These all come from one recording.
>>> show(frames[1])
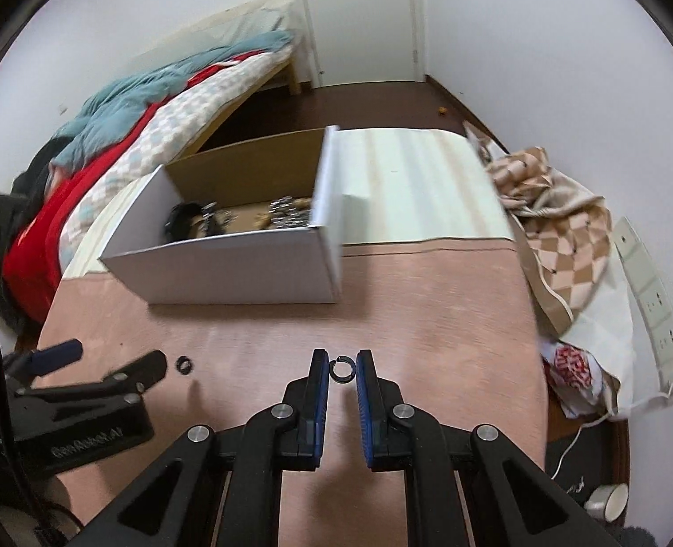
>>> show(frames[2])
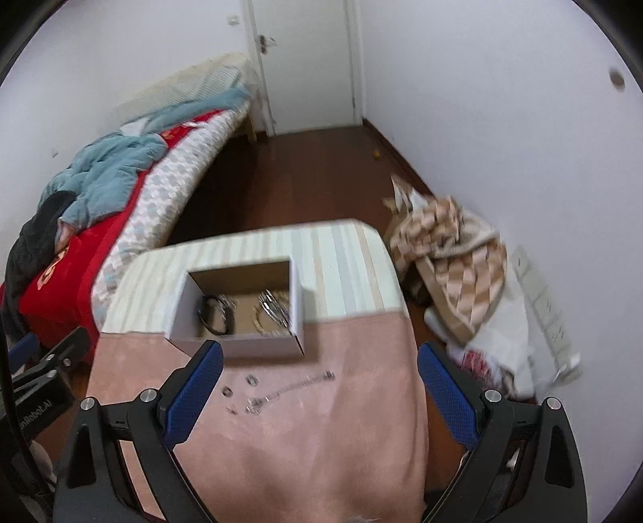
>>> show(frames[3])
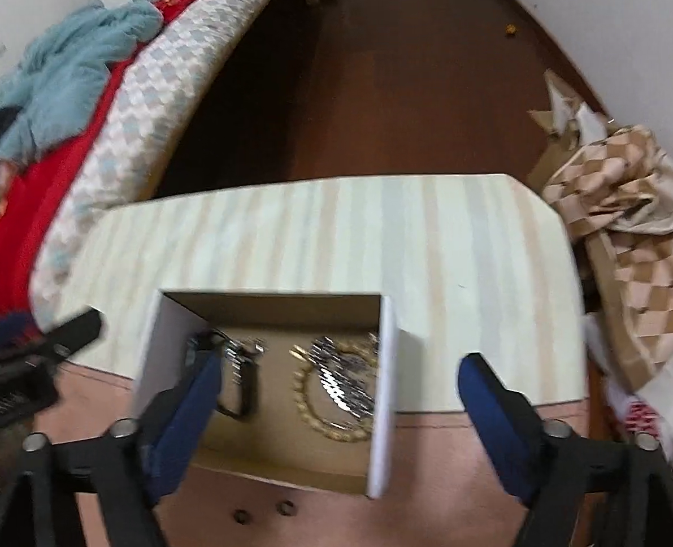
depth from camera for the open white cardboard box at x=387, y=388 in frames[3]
Approximately 7.2 inches.
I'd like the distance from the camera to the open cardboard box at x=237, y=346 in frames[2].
Approximately 11.5 inches.
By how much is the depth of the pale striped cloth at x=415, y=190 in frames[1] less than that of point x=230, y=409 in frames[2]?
1.7 inches.
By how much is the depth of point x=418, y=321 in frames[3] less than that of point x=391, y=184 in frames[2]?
43.3 inches.
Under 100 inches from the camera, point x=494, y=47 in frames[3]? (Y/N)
Y.
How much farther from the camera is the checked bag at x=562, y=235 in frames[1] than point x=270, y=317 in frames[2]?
4.0 inches.
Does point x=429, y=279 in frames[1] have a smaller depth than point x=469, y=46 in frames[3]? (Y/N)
Y.
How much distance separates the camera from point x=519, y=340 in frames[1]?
Approximately 5.8 inches.
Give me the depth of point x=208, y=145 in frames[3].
Approximately 45.0 inches.
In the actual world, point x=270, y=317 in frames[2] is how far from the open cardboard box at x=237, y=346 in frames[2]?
Approximately 3.3 inches.
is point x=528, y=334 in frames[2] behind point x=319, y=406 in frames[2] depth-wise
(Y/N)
Y.
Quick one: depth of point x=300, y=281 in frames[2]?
Approximately 15.8 inches.
